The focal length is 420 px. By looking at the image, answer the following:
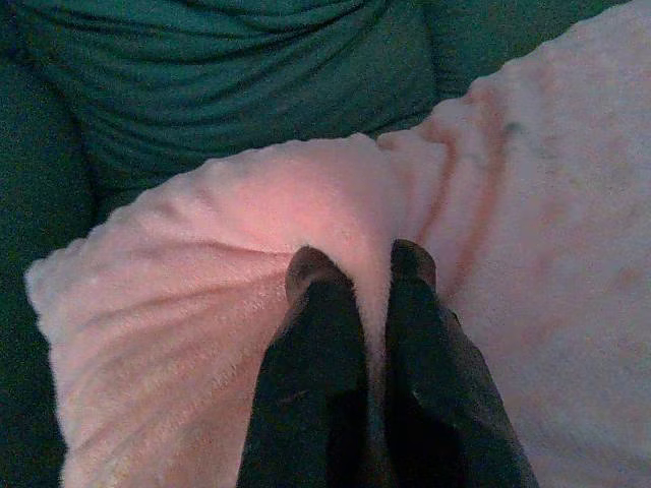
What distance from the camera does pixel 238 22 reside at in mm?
449

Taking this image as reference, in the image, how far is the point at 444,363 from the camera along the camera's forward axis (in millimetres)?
60

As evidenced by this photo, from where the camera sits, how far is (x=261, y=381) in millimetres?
61

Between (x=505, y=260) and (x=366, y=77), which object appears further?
(x=366, y=77)

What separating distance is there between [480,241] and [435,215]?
1.5 cm

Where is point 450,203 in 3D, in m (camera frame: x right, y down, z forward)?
(0.035, -0.012, 0.120)

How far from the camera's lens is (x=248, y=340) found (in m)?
0.106

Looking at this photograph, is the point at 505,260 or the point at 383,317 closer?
the point at 383,317

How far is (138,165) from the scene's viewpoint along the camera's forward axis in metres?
0.486

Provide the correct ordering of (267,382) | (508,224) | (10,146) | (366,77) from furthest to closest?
(366,77) > (10,146) > (508,224) > (267,382)

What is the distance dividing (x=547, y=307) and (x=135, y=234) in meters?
0.126

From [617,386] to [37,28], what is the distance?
0.549m

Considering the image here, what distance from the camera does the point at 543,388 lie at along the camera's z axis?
8.4 centimetres

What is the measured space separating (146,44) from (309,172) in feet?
1.378

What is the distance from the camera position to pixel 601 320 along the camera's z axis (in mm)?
94

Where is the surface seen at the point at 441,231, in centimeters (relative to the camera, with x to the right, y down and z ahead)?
(3.1, -0.4, 11.4)

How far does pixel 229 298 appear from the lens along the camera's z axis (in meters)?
0.116

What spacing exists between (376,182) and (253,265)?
0.042m

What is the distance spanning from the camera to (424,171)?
0.419 feet

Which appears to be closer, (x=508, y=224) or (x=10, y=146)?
(x=508, y=224)

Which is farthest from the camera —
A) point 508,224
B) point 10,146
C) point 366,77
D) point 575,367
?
point 366,77

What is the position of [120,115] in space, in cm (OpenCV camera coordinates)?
(-23.6, -14.5, 45.8)

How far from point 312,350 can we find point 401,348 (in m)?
0.013
